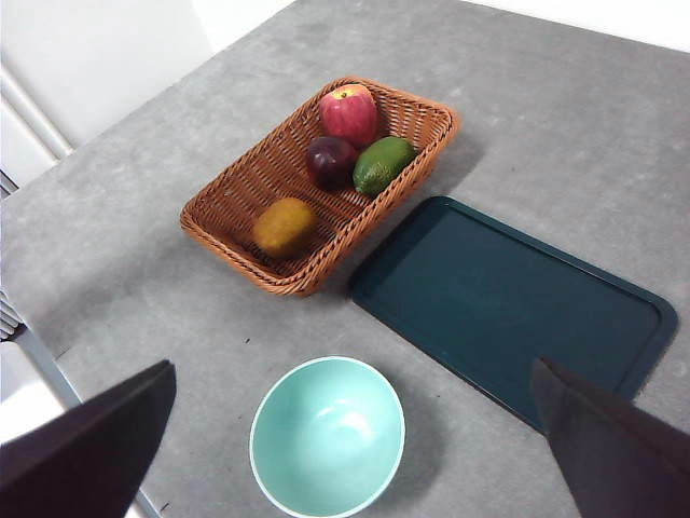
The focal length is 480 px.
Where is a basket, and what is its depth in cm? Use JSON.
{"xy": [232, 209], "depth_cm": 57.4}
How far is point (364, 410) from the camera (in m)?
0.416
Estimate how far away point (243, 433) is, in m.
0.441
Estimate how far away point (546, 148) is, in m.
0.568
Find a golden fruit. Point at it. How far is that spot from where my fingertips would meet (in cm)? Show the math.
Where the fingertips would meet: at (357, 374), depth ≈ 12.3 cm
Golden fruit: at (285, 226), depth ≈ 50.4 cm
Forward = object depth − fingertip depth = 50.4 − 12.3 = 38.1 cm
Right of the fingertips ≈ -7.2 cm
Down from the fingertips ≈ -6.2 cm
Total distance = √(forward² + right² + down²) = √(38.1² + (-7.2)² + (-6.2)²) = 39.3 cm
